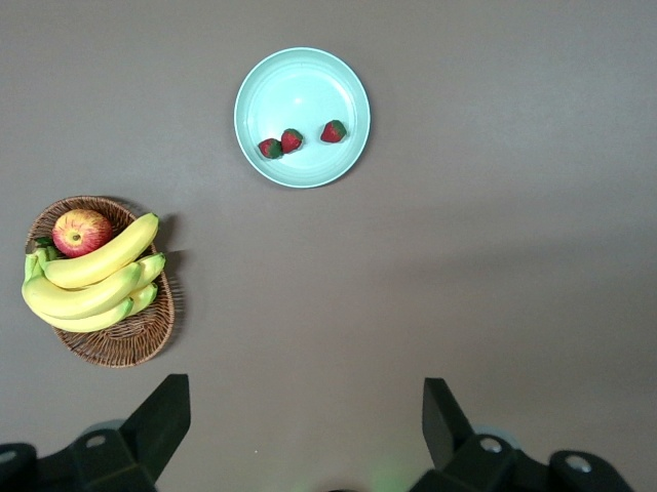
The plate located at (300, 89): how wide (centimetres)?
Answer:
roughly 19.8 cm
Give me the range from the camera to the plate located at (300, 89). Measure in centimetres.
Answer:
roughly 59.0 cm
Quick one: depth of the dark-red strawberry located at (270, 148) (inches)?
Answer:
roughly 22.7 in
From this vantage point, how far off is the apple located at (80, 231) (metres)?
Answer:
roughly 0.560 m
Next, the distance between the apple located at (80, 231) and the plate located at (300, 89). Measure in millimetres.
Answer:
roughly 376 mm
